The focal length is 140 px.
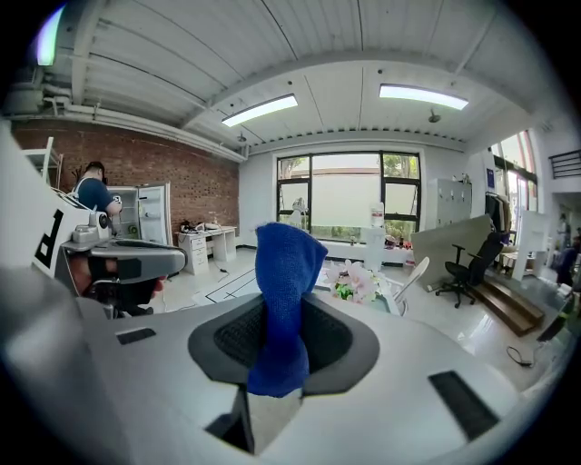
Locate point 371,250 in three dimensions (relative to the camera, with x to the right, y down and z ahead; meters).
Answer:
(1.635, 0.413, 2.402)

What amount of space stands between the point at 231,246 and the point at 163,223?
190.6cm

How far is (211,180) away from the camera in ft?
9.77

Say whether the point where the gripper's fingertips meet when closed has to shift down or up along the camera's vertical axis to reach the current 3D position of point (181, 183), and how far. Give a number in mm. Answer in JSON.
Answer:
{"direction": "up", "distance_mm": 955}

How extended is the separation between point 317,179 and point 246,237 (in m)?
2.57

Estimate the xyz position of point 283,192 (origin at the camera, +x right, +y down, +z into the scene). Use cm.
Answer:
(-9.6, -100.5, 367.8)

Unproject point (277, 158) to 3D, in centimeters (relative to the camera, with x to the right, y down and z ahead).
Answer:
(-27.4, -195.9, 358.0)

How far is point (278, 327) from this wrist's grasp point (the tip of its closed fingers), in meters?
0.03

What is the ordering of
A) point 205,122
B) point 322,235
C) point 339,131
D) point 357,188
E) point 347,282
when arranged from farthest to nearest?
point 322,235 > point 357,188 > point 339,131 > point 205,122 > point 347,282

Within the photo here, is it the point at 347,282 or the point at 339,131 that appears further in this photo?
the point at 339,131

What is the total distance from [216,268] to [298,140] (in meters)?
3.36

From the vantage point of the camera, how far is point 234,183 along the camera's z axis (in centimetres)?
367.9

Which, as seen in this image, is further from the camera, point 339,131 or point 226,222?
point 226,222

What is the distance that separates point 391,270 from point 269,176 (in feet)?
11.77

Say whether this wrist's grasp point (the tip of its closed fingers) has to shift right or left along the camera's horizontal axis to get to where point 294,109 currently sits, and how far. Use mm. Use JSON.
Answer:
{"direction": "right", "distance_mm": 135}

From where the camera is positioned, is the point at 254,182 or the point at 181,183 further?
the point at 254,182

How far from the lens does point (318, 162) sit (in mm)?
3223

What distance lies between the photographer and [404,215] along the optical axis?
102.83 inches

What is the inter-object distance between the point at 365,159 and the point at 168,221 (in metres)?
3.90

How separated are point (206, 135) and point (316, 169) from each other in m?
2.80

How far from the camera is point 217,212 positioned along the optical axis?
3.23 metres

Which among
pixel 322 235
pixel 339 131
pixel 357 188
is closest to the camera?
pixel 339 131

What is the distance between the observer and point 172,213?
218.9 cm

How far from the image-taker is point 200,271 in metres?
2.27

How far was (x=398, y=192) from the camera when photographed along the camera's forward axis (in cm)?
259.9

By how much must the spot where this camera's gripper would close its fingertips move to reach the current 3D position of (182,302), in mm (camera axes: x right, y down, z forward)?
(-1367, 916, 1305)

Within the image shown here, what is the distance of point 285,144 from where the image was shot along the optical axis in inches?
119.97
